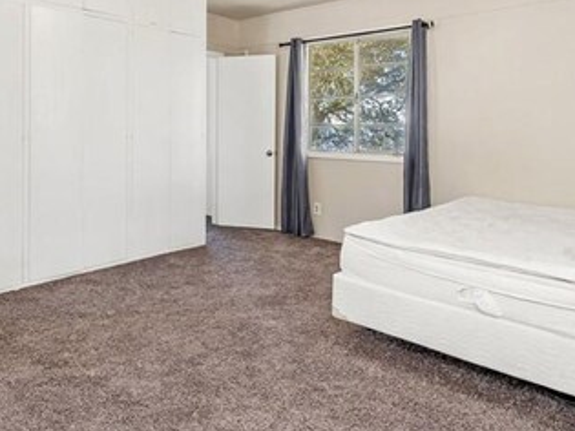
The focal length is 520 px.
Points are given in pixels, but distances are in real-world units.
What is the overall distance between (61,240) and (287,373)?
2.23 metres

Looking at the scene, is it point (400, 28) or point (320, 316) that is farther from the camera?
point (400, 28)

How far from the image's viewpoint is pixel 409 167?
4.66 meters

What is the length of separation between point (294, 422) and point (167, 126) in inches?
124

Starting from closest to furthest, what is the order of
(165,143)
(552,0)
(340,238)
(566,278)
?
(566,278), (552,0), (165,143), (340,238)

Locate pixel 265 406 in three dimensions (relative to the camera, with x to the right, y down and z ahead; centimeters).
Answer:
(-10, 78, 224)

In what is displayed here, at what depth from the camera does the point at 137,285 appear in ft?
12.4

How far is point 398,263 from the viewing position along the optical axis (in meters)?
2.68

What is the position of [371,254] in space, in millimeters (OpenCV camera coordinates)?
(434, 195, 2797)

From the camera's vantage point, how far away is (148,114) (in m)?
4.40

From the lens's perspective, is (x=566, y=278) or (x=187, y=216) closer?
(x=566, y=278)

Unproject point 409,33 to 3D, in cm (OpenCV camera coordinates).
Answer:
(112, -169, 474)

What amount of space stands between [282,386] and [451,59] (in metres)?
3.28

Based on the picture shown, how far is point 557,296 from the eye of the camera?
2.22m

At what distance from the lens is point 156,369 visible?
99.5 inches

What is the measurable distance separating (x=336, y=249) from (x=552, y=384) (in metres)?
2.93

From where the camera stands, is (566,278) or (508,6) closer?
(566,278)

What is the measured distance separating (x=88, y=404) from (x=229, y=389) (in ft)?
1.94

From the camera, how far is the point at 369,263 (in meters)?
2.80

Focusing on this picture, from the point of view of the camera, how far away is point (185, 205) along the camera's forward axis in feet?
15.9

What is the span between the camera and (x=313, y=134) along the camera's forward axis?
5.59m

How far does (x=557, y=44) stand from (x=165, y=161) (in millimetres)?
3293

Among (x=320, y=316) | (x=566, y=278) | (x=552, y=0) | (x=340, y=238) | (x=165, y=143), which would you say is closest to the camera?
(x=566, y=278)
